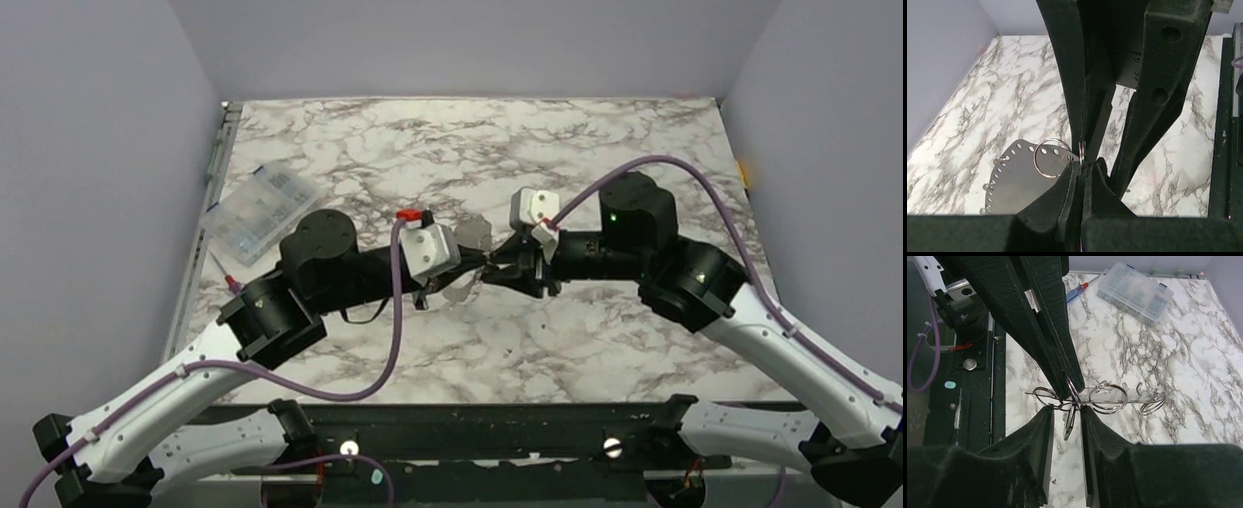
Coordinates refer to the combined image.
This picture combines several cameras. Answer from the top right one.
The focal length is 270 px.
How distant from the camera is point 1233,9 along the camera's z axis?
63.6cm

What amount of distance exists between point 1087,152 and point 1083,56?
0.206 ft

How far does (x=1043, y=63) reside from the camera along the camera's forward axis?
31.06 inches

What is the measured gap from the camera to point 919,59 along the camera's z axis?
2.396ft

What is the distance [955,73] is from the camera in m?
0.83

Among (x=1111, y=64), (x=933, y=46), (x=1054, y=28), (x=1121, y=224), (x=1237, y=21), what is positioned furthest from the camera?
(x=933, y=46)

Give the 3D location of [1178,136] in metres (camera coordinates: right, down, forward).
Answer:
(0.207, 0.021, 0.528)

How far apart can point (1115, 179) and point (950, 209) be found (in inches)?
20.81

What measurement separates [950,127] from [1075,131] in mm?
659

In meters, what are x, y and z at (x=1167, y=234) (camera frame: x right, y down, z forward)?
(0.011, 0.013, 0.031)

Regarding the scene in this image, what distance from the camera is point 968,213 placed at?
1.845 ft

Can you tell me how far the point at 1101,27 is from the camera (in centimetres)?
13.8

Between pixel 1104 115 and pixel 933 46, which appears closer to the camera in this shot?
pixel 1104 115

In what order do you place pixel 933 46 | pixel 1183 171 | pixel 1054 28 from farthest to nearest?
pixel 933 46 → pixel 1183 171 → pixel 1054 28

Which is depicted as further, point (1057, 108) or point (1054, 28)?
point (1057, 108)

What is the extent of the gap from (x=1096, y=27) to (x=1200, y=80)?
0.54 m

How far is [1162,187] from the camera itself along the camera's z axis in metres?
0.48

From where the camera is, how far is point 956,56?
829 mm

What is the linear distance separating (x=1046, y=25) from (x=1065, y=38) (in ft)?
0.03

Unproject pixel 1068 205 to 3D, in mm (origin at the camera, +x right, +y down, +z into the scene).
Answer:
(-2, 25, 86)

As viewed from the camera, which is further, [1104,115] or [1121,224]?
[1104,115]

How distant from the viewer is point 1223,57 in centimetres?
61.9

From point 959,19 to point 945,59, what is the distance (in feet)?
0.43
